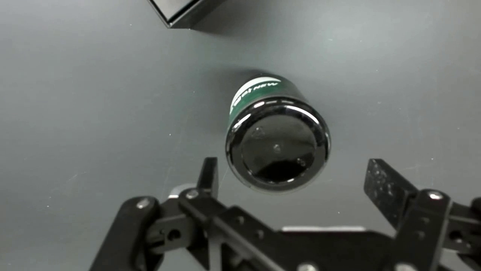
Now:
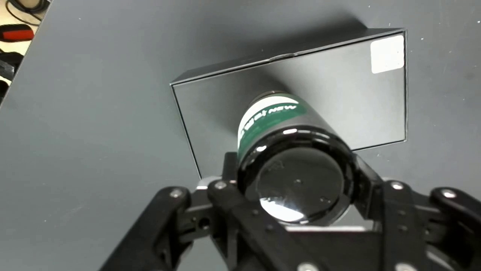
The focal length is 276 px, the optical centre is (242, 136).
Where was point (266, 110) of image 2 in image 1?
moved
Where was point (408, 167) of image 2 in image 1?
out of view
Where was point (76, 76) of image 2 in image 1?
out of view
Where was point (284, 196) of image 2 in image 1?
moved
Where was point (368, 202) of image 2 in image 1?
on the gripper
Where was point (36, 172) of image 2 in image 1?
[10, 146]
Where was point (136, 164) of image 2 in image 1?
[111, 89]
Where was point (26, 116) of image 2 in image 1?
out of view
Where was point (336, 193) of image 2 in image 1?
moved
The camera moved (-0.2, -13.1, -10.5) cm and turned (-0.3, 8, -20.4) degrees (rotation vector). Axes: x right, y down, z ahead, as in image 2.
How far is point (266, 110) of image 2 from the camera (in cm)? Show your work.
In image 1: it moved, so can't triangulate
Depth ≈ 18.0 cm
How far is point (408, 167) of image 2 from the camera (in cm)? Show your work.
In image 1: out of view, so can't triangulate
Depth ≈ 35.1 cm
